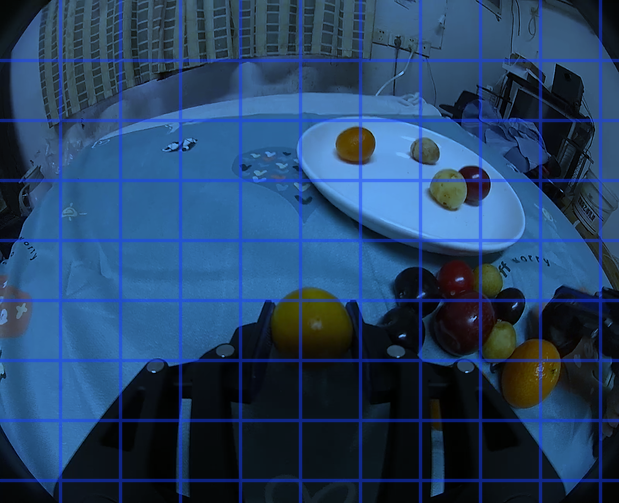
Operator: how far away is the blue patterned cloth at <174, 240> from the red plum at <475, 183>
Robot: ~282 mm.
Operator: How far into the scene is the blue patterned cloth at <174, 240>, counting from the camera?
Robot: ~168 mm.
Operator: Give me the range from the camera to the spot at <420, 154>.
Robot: ~258 mm.
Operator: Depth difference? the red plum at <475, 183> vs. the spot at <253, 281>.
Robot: ~43 mm.
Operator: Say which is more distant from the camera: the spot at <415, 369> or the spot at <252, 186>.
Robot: The spot at <252, 186>.
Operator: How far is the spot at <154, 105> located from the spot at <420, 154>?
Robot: ~1014 mm.
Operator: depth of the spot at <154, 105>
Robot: ~702 mm.
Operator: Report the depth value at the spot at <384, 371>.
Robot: ~70 mm.
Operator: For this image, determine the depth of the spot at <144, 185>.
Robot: ~218 mm.
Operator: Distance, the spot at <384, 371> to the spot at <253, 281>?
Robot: ~101 mm.
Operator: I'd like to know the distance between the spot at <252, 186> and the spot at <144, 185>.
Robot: ~137 mm.
